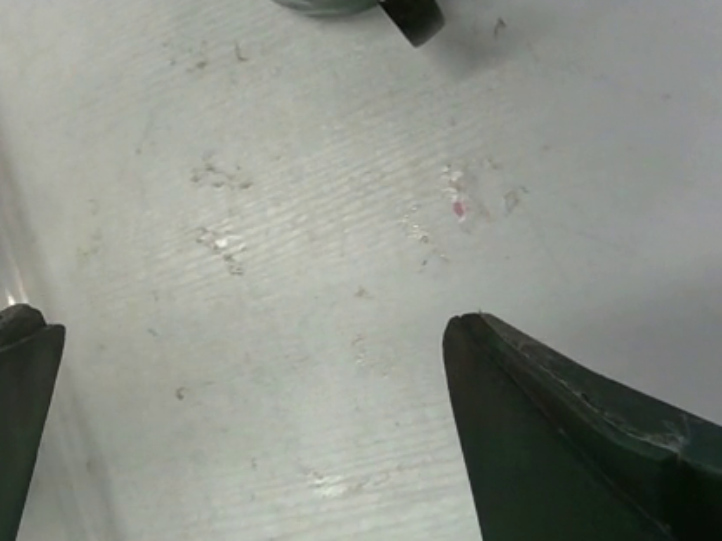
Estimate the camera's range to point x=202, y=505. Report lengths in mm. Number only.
343
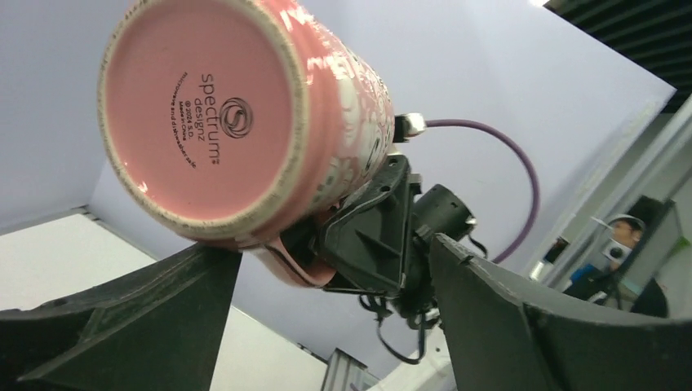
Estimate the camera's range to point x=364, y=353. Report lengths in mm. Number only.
899
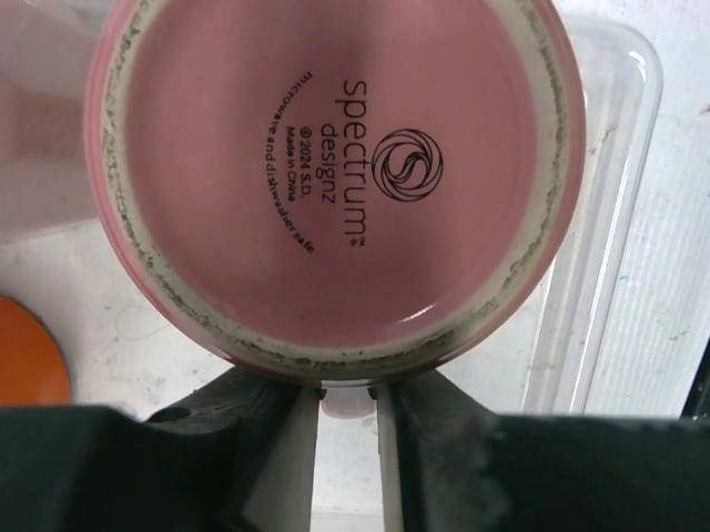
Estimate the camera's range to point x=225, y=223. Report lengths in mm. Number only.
80
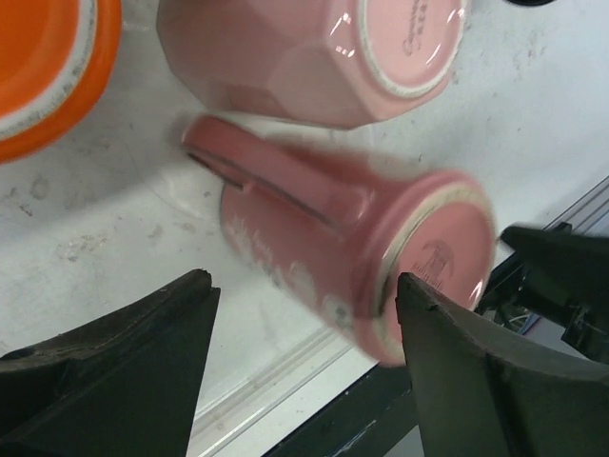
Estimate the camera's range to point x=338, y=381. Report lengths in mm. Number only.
350
